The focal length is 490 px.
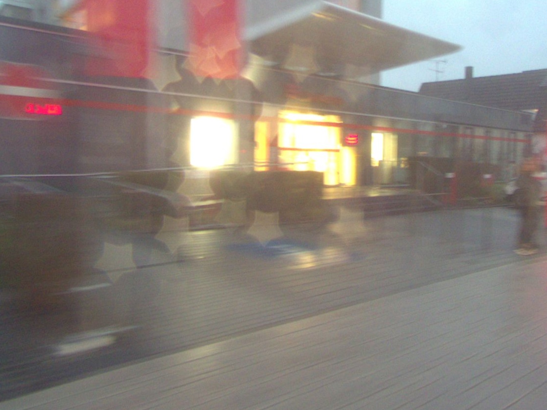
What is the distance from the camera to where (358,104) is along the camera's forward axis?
669 inches

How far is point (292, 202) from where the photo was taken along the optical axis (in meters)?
11.3

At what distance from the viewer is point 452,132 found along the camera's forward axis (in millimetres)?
20997

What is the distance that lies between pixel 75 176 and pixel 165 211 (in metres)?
3.15

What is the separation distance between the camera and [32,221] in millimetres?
4243

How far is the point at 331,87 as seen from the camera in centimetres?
1595

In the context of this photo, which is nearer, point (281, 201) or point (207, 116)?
point (281, 201)

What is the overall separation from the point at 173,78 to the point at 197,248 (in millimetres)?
6383

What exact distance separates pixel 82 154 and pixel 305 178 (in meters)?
5.15

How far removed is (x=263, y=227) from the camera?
32.6 feet

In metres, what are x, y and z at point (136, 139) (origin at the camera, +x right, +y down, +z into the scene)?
(-3.32, -1.54, 11.92)

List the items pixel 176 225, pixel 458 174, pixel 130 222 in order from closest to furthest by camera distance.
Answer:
pixel 130 222 → pixel 176 225 → pixel 458 174

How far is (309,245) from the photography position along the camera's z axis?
8168 millimetres

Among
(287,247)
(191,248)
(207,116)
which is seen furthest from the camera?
(207,116)

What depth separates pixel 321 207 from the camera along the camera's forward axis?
38.8 ft

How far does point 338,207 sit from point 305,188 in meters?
1.01

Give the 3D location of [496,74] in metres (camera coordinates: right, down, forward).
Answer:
(16.02, -8.98, 34.30)

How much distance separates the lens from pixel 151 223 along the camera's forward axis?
9009 mm

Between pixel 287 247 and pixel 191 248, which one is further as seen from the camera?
pixel 287 247

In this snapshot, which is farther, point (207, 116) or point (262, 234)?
point (207, 116)

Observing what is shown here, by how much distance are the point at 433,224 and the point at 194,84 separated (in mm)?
6952

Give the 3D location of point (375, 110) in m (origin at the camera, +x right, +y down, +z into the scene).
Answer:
(3.73, -3.31, 17.63)

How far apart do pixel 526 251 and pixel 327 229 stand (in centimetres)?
363
